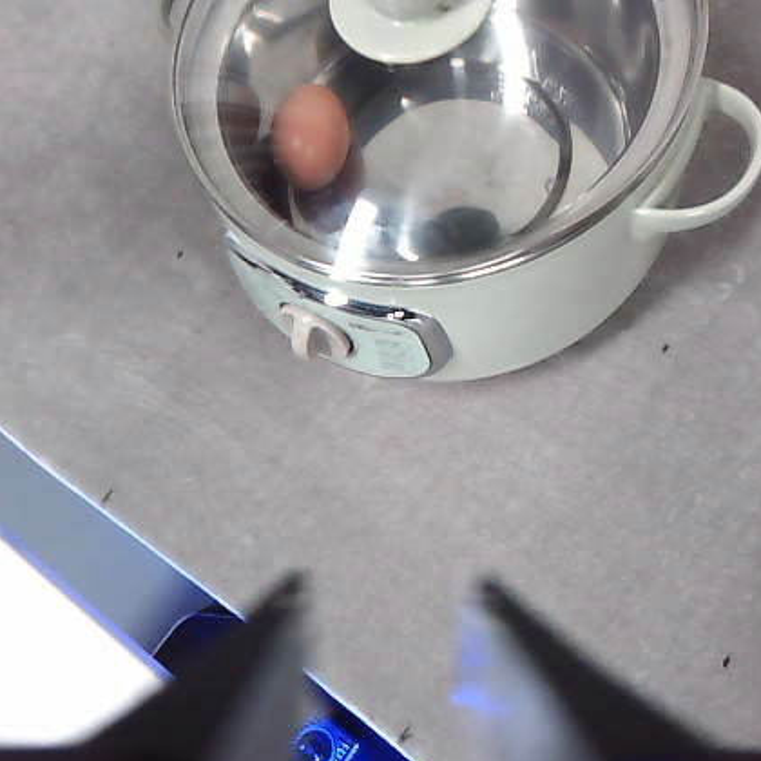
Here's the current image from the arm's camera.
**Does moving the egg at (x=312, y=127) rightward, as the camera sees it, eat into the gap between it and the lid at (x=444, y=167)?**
yes

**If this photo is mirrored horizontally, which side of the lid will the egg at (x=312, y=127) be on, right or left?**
right

